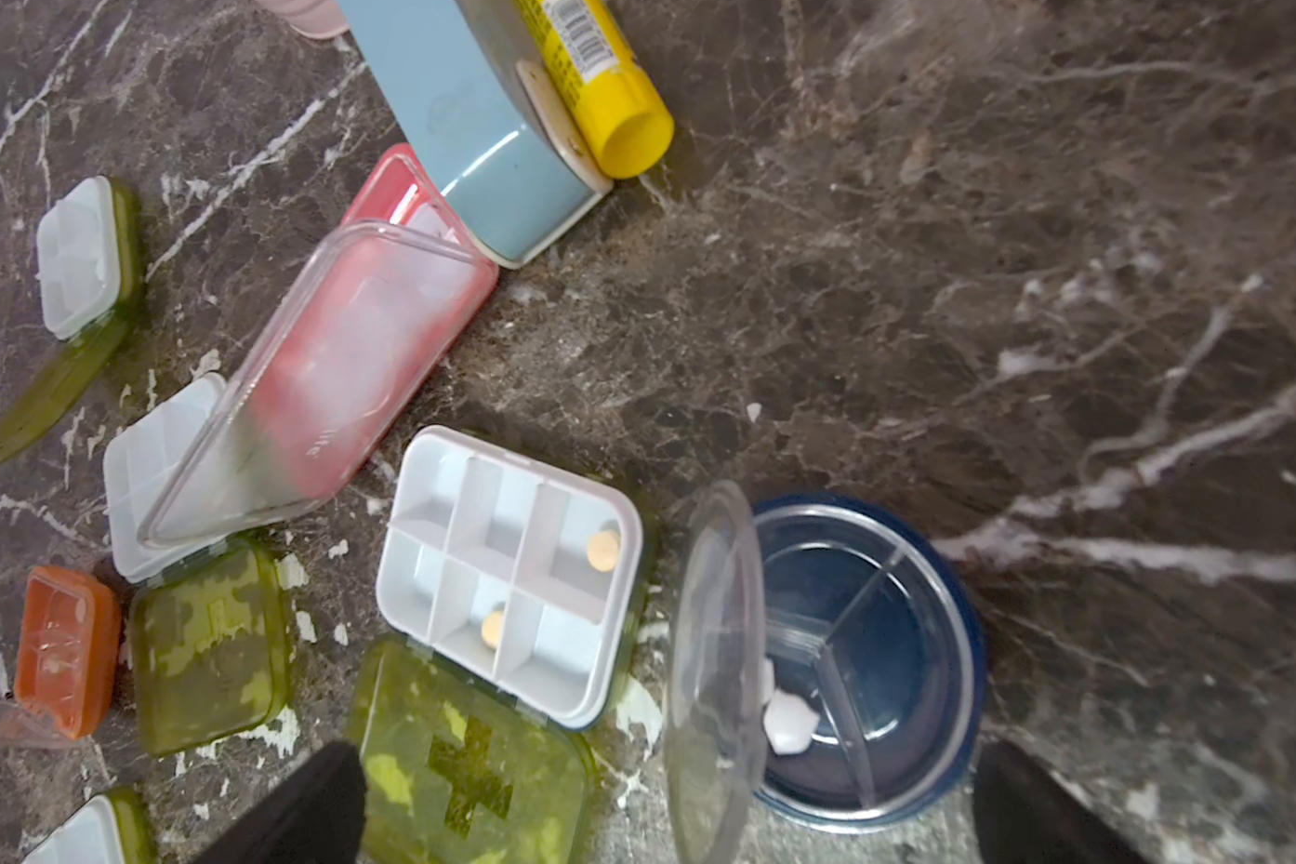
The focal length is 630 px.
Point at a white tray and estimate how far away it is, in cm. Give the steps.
Position in the image: (498, 520)
Edge pixels: (471, 671), (545, 465)
Size in pixels = sqrt((545 - 471)^2 + (671 - 465)^2) = 219 px
Actual size ≈ 6.7 cm
Distance = focal length * actual size / size in pixels = 630 * 6.7 / 219 = 19.3 cm
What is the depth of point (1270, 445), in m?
0.131
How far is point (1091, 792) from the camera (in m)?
0.141
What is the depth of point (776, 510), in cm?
15.7
